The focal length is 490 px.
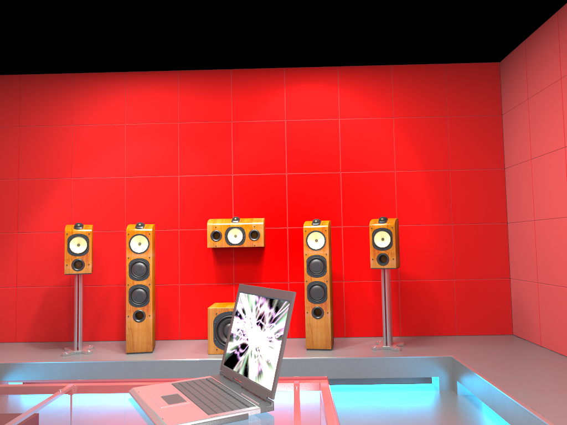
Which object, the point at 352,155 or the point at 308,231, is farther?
the point at 352,155

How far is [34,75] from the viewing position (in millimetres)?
4642

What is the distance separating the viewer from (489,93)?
454cm

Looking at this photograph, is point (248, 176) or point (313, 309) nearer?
point (313, 309)

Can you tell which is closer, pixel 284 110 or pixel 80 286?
pixel 80 286

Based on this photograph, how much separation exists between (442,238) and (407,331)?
90 cm

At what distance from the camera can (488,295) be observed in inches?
174

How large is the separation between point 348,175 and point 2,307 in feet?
11.1

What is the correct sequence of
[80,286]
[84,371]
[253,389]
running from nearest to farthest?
[253,389]
[84,371]
[80,286]

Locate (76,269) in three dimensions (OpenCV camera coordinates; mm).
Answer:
(-1669, 461, 3953)

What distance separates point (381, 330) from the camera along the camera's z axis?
4.42 meters

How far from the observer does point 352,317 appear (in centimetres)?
443

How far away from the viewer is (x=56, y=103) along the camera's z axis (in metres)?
4.62

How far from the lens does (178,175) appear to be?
4552mm

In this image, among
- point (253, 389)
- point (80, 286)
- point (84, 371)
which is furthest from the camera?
point (80, 286)

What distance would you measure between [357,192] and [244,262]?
1223 millimetres

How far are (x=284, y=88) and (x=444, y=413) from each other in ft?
9.89

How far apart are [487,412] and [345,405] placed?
90cm

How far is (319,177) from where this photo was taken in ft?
14.8

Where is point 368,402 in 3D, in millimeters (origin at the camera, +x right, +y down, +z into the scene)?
(587, 1309, 3389)

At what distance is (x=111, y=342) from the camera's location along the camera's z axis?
4412 mm

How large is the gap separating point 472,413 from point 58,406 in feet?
8.83

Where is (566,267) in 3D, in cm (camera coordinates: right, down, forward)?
(202, 39, 351)
